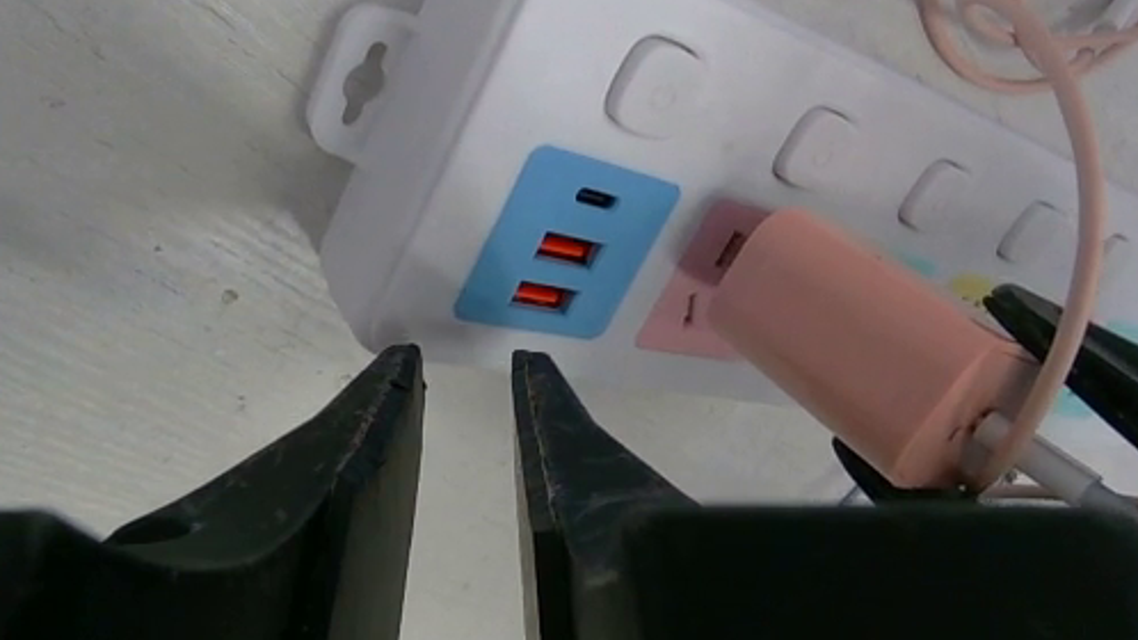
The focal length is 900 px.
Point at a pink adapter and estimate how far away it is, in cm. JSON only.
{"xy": [883, 357], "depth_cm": 13.5}
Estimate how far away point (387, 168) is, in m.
0.150
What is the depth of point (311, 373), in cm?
18.6
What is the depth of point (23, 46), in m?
0.131
